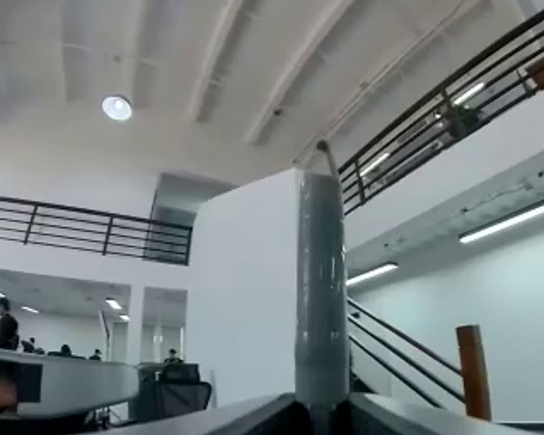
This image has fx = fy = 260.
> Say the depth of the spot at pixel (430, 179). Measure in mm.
1979 millimeters.
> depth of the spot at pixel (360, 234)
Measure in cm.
271.9 centimeters.
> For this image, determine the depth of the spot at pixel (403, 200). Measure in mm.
2243 millimeters.
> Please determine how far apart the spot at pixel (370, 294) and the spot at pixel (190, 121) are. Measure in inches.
215.1 inches.
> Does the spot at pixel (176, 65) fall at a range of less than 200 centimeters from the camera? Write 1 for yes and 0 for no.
0
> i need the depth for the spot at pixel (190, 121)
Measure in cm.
609.5 centimeters.
